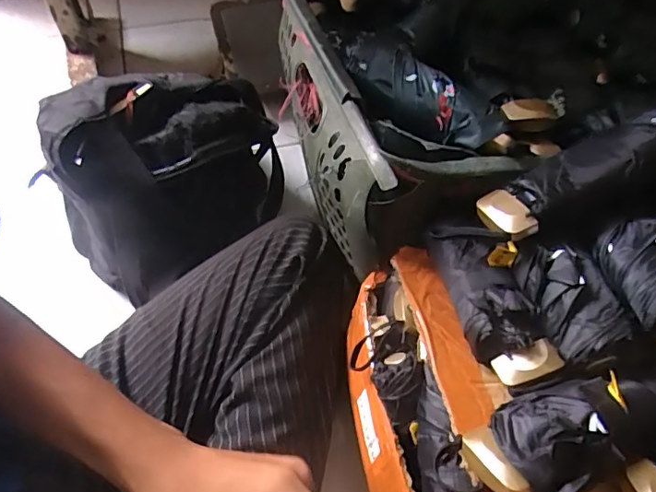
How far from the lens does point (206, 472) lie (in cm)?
28.0

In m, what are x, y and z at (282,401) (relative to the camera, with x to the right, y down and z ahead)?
(-0.044, 0.152, 0.512)

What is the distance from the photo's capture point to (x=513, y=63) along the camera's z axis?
59.7cm

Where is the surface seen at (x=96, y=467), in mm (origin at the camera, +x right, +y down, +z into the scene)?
(-134, 128, 301)

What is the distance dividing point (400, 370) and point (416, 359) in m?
0.017

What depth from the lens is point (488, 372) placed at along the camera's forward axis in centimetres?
41.3

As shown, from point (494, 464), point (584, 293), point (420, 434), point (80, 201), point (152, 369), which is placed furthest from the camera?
point (80, 201)

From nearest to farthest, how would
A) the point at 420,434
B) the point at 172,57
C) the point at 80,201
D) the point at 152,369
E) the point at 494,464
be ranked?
the point at 494,464 < the point at 420,434 < the point at 152,369 < the point at 80,201 < the point at 172,57

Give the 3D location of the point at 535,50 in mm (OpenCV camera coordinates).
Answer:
(241, -228, 606)

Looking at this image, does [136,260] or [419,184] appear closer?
[419,184]

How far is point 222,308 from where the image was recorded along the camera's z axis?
54.5cm

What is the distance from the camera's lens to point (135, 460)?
289mm

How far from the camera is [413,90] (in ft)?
1.468

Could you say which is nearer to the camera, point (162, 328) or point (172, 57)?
point (162, 328)

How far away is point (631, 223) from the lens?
39.0 centimetres

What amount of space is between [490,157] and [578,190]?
76mm

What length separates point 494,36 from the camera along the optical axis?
1.988 ft

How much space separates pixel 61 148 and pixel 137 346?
226 millimetres

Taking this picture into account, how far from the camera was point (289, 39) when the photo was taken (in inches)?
21.67

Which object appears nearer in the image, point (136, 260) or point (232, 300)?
point (232, 300)

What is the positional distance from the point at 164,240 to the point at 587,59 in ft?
1.784

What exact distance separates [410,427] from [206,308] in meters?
0.242

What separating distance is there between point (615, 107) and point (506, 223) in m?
0.211
